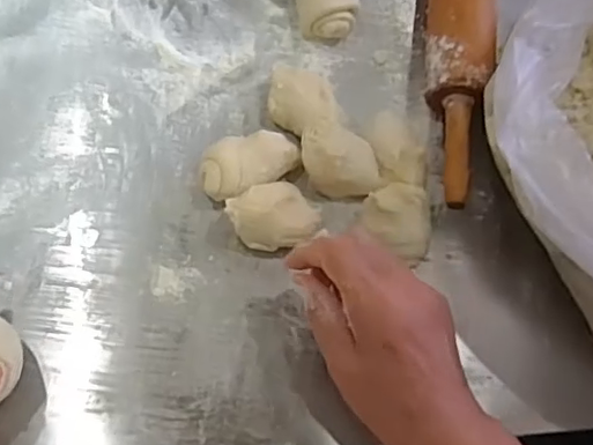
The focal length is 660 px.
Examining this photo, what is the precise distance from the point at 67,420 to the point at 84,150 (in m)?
0.195

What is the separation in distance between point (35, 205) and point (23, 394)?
0.439ft

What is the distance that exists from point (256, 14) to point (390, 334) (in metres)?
0.326

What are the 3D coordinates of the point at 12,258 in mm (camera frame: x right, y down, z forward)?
(-203, 26, 459)

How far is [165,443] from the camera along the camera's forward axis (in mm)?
434

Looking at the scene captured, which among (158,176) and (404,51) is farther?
(404,51)

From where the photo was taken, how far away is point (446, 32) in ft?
1.699

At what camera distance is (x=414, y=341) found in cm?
36.5

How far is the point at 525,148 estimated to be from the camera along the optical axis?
16.24 inches

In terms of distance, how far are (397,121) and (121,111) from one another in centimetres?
21.7

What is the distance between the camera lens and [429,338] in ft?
1.227

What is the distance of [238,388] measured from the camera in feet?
1.485

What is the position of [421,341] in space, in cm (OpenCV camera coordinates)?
(6.7, 6.3, 36.9)

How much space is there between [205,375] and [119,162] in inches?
6.78

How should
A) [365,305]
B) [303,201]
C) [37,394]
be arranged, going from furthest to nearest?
[303,201]
[37,394]
[365,305]

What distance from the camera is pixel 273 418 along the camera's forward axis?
0.446 metres

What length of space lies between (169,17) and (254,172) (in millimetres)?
181

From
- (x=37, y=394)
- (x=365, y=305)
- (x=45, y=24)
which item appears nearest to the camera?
(x=365, y=305)

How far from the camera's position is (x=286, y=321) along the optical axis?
46.8 cm

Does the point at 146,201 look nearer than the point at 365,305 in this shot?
No

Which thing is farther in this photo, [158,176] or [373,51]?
[373,51]

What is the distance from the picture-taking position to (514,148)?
1.340 ft

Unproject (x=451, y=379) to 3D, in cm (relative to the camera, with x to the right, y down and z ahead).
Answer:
(8.4, 8.5, 37.9)
